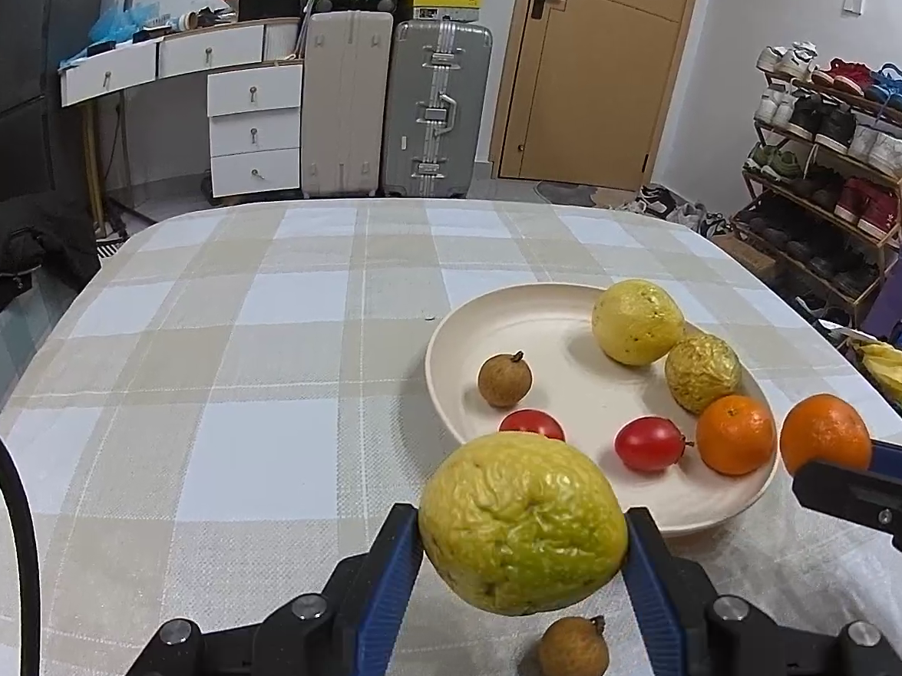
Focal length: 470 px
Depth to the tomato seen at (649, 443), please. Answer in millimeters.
roughly 251 millimeters
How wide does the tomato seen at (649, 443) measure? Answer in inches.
roughly 1.4 inches
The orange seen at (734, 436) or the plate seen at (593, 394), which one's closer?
the orange
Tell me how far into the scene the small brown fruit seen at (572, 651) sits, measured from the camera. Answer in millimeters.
roughly 158 millimeters
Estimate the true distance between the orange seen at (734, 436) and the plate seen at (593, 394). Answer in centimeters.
roughly 9.8 centimeters
